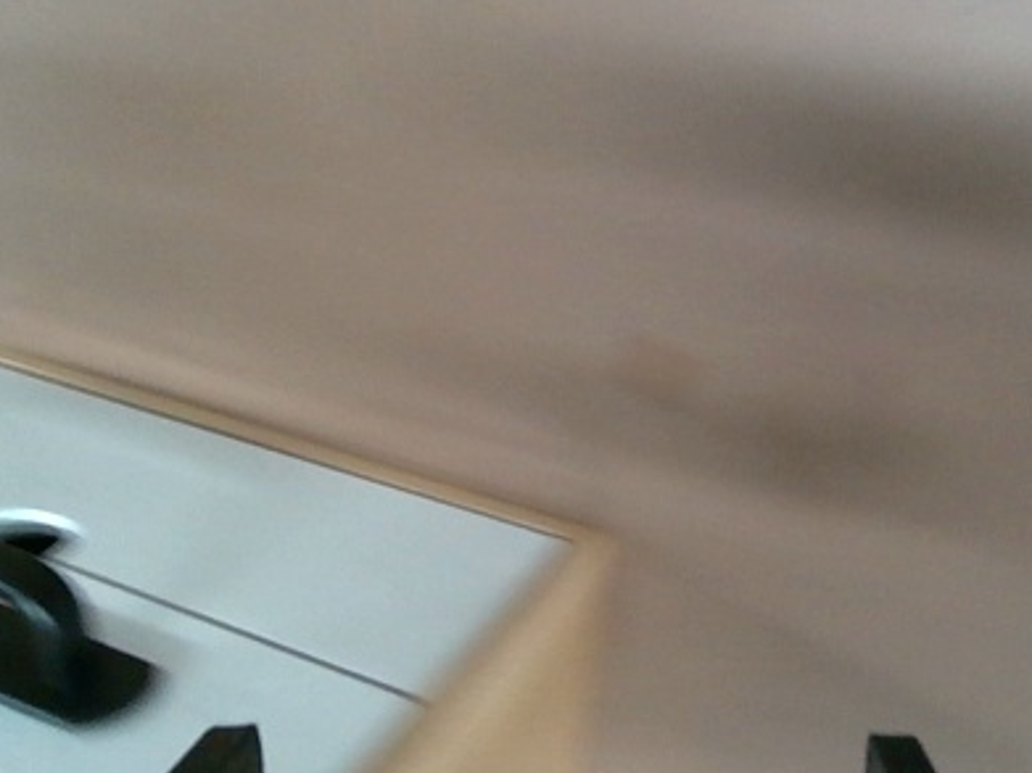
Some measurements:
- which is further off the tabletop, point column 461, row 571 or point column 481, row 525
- point column 461, row 571
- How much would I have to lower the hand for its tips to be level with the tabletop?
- about 7.7 inches
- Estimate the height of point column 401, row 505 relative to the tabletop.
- about 1.0 inches
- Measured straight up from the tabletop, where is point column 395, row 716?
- about 4.8 inches
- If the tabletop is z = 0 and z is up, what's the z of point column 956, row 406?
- about 0.0 inches
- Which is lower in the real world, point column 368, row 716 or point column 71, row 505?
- point column 71, row 505
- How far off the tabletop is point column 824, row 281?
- about 0.0 inches
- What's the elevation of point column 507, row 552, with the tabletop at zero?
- about 1.3 inches
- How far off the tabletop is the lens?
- about 12.5 inches
